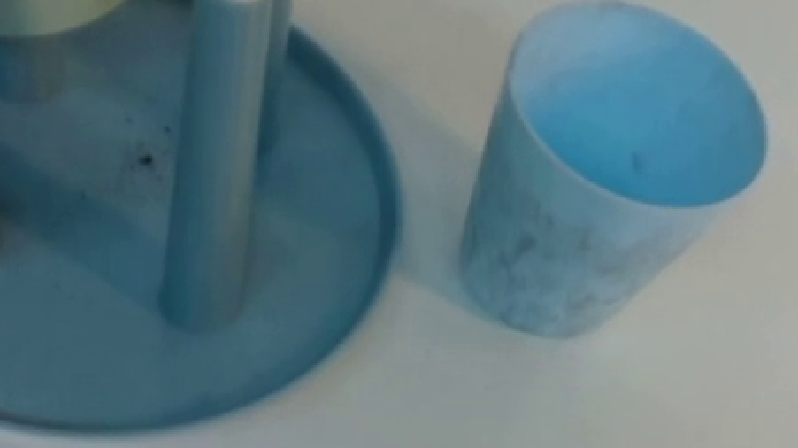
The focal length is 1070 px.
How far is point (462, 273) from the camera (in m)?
0.36
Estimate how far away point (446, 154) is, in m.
0.39
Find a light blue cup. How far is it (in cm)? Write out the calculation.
Pixel: (629, 130)
Edge pixels: (464, 280), (704, 40)
Apparent size = sqrt((704 - 464)**2 + (280 - 40)**2) = 339 px
Actual size ~ 10.3 cm
Distance = focal length * actual size / apparent size = 1070 * 10.3 / 339 = 32.5 cm
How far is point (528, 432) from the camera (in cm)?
33.8
